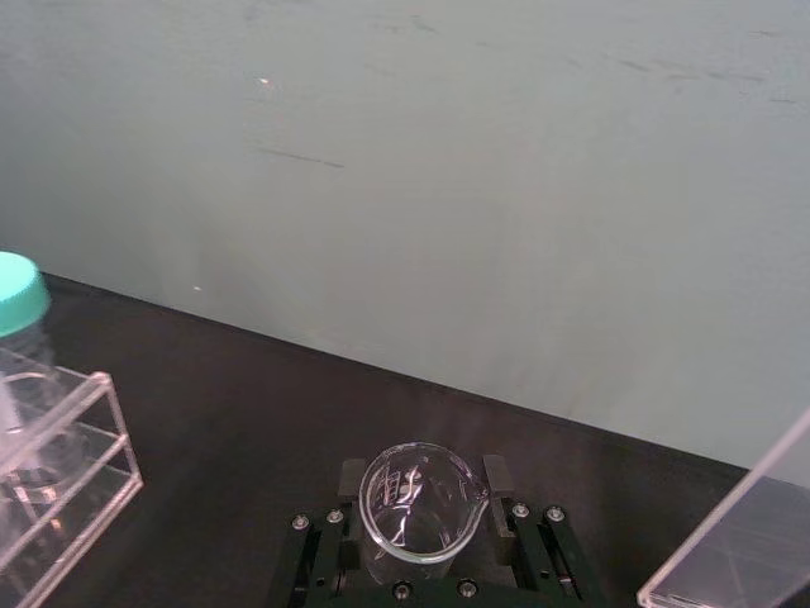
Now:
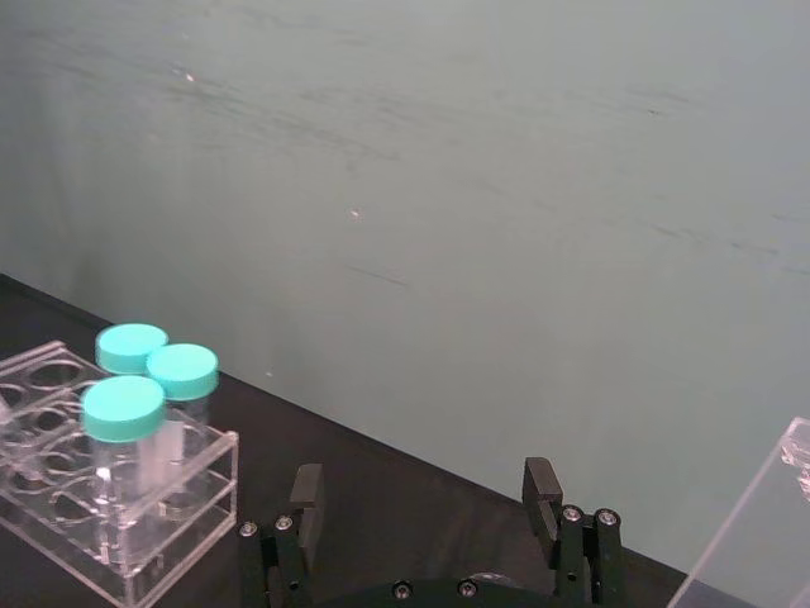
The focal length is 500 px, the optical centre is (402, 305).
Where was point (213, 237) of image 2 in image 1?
[93, 130]
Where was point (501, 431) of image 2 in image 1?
[459, 318]
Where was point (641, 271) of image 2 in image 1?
[606, 121]
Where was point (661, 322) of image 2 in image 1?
[627, 180]
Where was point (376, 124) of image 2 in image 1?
out of view
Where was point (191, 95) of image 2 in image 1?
out of view
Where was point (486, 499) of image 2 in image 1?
[460, 403]
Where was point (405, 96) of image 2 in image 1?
out of view
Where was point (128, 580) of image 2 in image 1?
out of view
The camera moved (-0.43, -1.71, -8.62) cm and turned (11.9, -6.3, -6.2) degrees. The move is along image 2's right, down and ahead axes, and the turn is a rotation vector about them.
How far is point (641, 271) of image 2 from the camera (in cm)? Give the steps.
Same point in image 1: (606, 121)
Lens distortion: small
Without the rotation = (606, 121) rotated by (-11.9, 6.3, 6.2) degrees = (675, 251)
Parallax in x = 675 - 641 = 34 px
Pixels from centre = 675 - 402 = 273 px
Depth = (focal length · move right - pixels from centre · move ahead) / parallax = (500 · (-0.43) - 273 · (-8.62)) / 34 = (-215 - (-2353.26)) / 34 = 2138.26 / 34 = 62.9 cm
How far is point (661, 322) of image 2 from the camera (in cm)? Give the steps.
Same point in image 1: (627, 180)
Lens distortion: small
Without the rotation = (627, 180) rotated by (-11.9, 6.3, 6.2) degrees = (697, 311)
Parallax in x = 697 - 661 = 36 px
Pixels from centre = 697 - 402 = 295 px
Depth = (focal length · move right - pixels from centre · move ahead) / parallax = (500 · (-0.43) - 295 · (-8.62)) / 36 = (-215 - (-2542.9)) / 36 = 2327.9 / 36 = 64.7 cm
